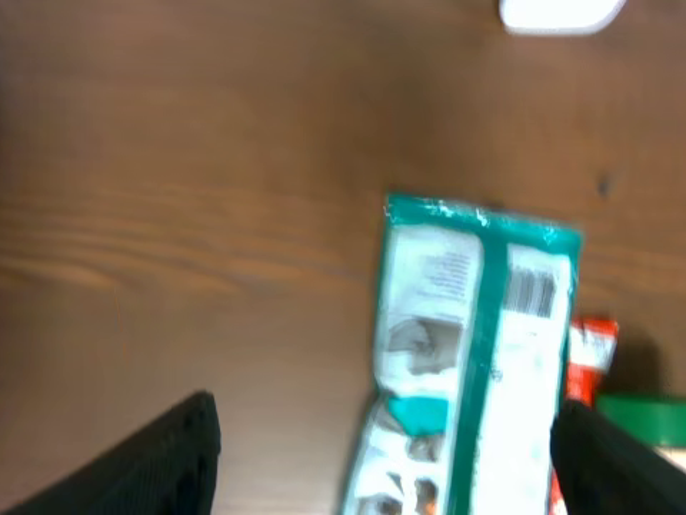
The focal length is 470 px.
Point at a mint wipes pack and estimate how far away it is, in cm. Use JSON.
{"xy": [479, 271], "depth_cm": 30.7}
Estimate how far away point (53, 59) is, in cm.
31.7
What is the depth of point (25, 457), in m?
0.279
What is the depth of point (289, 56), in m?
0.337
